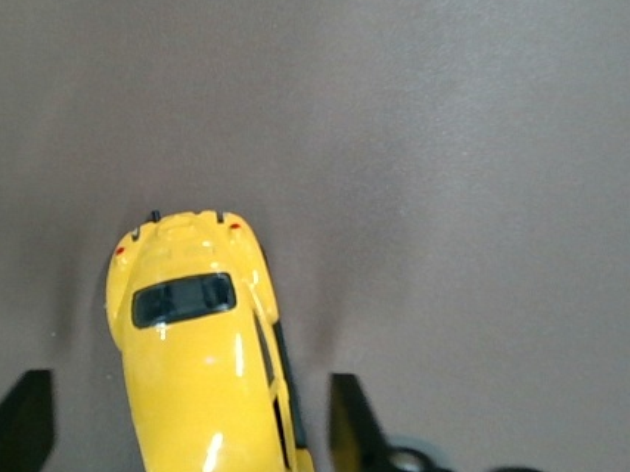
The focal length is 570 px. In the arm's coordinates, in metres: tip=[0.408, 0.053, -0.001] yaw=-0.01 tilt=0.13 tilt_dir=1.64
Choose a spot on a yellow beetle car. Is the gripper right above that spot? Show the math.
Yellow beetle car: at (192, 313)
Going straight down, the gripper lands at: (196, 394)
Offset right in the image ≈ 0.001 m
Offset up in the image ≈ 0.027 m
Image right, in the arm's axes = (cos(yaw), sin(yaw)) = (cos(-0.01), sin(-0.01)) = (1.000, -0.010)
Image up, in the arm's axes = (-sin(yaw), cos(yaw)) = (0.010, 1.000)
Move = offset right × image right + offset up × image up = 0.001 × (1.000, -0.010) + 0.027 × (0.010, 1.000) = (0.001, 0.027) m
Goal = tip + move = (0.408, 0.053) + (0.001, 0.027) = (0.409, 0.080) m
Length of the move = √(0.001² + 0.027²) = 0.027 m
Lined up (within 0.02 m)? 0.027 ≥ 0.02, so no
